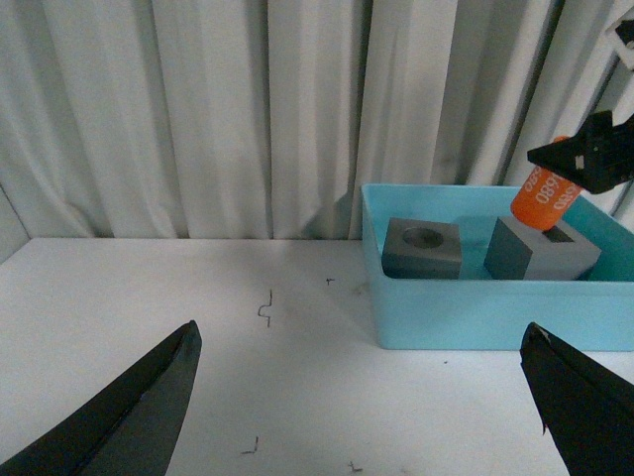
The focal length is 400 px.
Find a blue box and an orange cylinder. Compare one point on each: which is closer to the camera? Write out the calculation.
Blue box: at (450, 314), depth ~ 40.7 cm
Orange cylinder: at (545, 197), depth ~ 33.9 cm
Depths: 33.9 < 40.7
Closer to the camera: orange cylinder
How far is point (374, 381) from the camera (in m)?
0.408
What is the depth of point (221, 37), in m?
0.469
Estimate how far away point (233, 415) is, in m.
0.373
